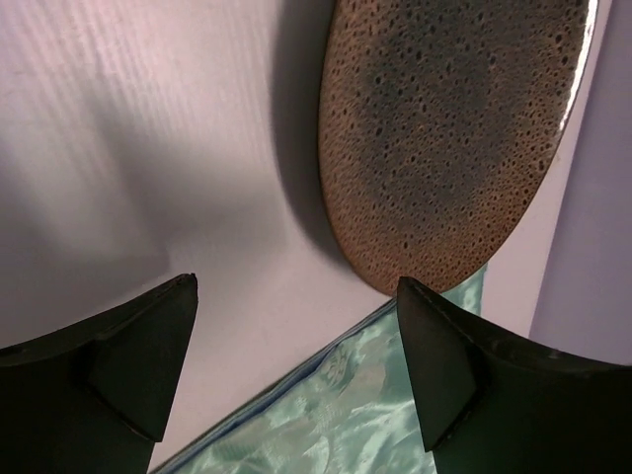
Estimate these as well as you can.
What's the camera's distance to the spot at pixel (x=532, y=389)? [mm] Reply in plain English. Somewhere near 57 millimeters.
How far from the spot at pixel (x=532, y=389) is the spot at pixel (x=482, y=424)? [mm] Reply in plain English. Looks like 22 millimeters.
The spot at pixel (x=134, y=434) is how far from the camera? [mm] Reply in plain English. 98 millimeters from the camera.
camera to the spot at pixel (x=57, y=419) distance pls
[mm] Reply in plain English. About 69 millimeters.
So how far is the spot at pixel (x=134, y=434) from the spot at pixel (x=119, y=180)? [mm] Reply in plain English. Best guess: 83 millimeters.
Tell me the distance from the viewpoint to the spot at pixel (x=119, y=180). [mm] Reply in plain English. Around 135 millimeters.
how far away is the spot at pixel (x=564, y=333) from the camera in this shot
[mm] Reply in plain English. About 492 millimeters.
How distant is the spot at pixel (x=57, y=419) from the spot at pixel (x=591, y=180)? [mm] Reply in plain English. Somewhere around 472 millimeters.
